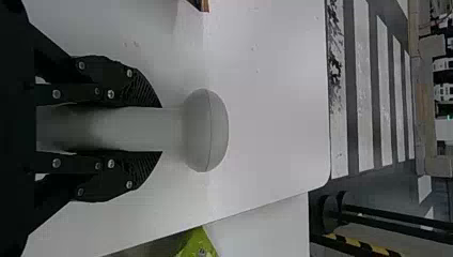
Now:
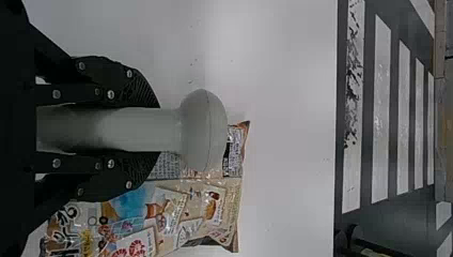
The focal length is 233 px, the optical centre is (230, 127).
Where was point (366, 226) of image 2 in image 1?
[356, 194]
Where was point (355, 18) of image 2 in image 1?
out of view
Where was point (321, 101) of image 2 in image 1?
out of view
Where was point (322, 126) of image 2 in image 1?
out of view
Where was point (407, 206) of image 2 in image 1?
[392, 177]
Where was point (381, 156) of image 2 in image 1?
[366, 126]
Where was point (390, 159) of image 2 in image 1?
[374, 130]
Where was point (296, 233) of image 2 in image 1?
[289, 76]
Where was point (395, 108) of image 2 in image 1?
[376, 81]
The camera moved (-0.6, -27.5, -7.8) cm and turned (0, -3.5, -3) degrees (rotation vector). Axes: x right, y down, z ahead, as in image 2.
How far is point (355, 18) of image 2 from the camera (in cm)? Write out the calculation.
Match in image 1: out of view, so can't triangulate
Estimated depth ≈ 239.2 cm
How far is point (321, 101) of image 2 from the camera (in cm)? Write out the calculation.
Match in image 1: out of view, so can't triangulate
Estimated depth ≈ 49.6 cm
